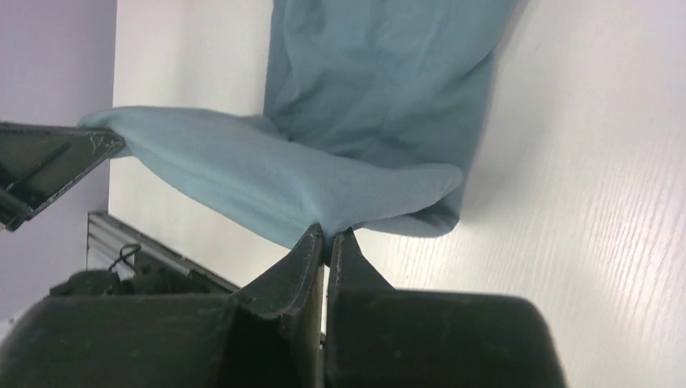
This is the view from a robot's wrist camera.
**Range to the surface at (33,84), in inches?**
23.8 inches

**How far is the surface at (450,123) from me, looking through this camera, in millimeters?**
297 millimeters

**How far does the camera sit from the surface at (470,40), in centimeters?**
28.3 centimeters

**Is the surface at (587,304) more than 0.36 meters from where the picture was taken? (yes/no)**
no

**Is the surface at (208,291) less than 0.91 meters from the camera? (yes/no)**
yes

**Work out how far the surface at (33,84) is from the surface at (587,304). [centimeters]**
84.7 centimeters

